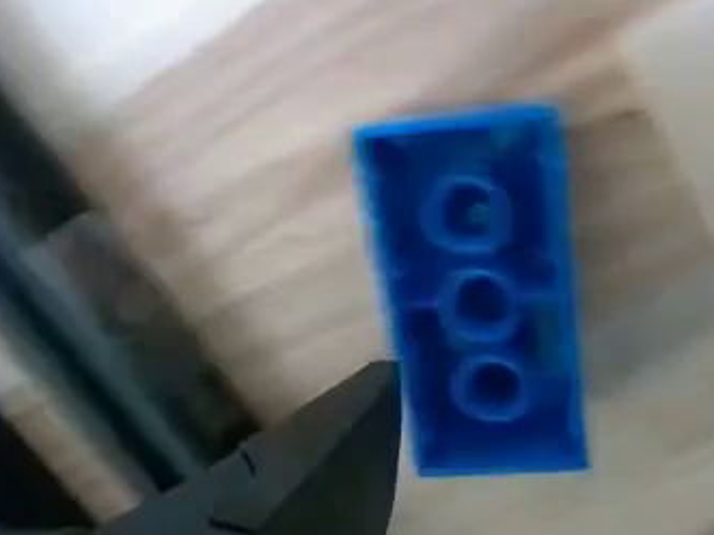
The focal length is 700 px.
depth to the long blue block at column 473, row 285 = 124 mm.
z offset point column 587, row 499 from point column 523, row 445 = 22 mm.
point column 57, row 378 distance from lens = 162 mm.
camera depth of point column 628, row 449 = 146 mm.
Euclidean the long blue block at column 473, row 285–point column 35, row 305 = 89 mm.
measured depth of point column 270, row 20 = 134 mm.
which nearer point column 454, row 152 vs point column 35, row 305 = Point column 454, row 152.
